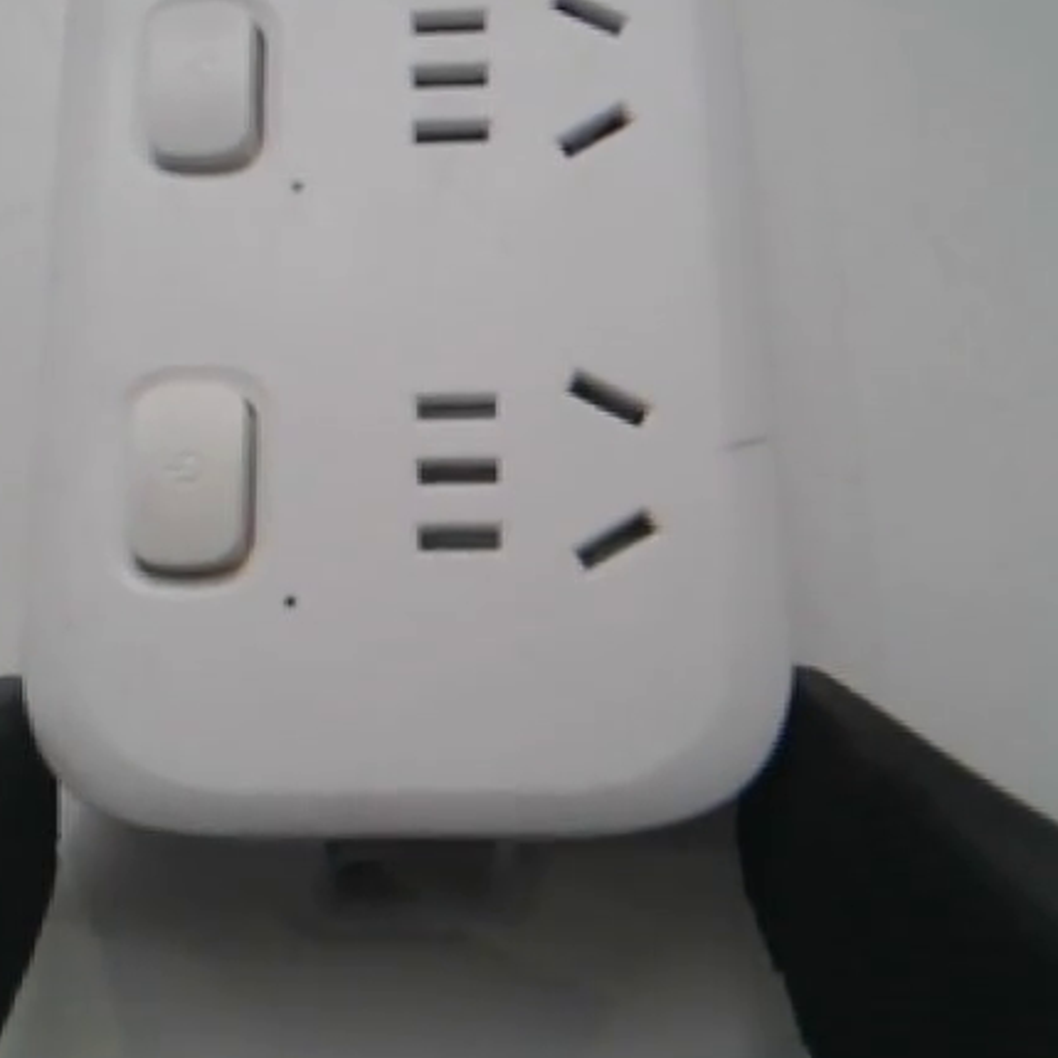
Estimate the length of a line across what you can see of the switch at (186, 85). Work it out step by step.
Actual span ≈ 1.1 cm
Edge pixels: (144, 85), (262, 85)
Apparent span = 262 − 144 = 118 px
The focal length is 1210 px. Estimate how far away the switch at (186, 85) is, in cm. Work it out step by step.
Depth = focal length × actual span ÷ apparent span = 1210 × 1.1 ÷ 118 = 11.3 cm
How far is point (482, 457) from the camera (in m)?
0.101
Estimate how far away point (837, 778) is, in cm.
9.9
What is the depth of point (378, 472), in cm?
10.1
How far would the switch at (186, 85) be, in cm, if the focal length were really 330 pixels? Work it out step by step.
Depth = focal length × actual span ÷ apparent span = 330 × 1.1 ÷ 118 = 3.1 cm
